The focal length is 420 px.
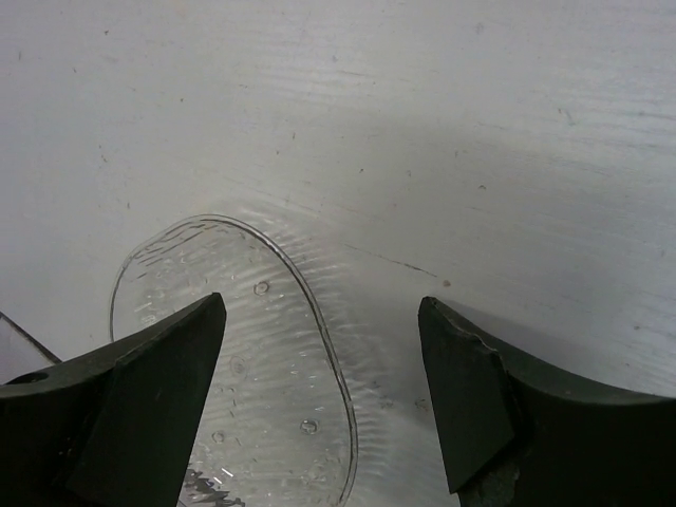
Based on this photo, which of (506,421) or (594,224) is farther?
(594,224)

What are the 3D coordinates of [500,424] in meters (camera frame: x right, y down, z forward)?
(0.031, 0.031, 0.079)

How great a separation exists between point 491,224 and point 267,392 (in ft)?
0.42

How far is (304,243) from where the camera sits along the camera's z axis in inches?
6.79

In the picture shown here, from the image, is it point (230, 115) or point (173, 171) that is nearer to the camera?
point (230, 115)

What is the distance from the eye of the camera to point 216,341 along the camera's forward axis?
141mm

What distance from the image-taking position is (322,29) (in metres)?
0.15

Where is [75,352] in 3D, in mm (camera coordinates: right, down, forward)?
(-184, 65, 286)

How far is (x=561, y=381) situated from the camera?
0.08 m

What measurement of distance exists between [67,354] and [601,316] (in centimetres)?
32.6

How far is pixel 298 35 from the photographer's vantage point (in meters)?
0.16

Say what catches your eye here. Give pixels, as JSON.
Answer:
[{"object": "clear glass plate", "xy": [243, 349]}]

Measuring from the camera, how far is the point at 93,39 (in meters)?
0.23

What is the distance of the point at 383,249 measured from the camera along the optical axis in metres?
0.15

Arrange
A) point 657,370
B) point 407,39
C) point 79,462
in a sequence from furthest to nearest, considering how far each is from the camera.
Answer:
point 407,39 > point 657,370 > point 79,462

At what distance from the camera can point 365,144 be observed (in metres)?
0.15

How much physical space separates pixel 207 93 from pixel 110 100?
77 millimetres

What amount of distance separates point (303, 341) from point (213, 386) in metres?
0.07
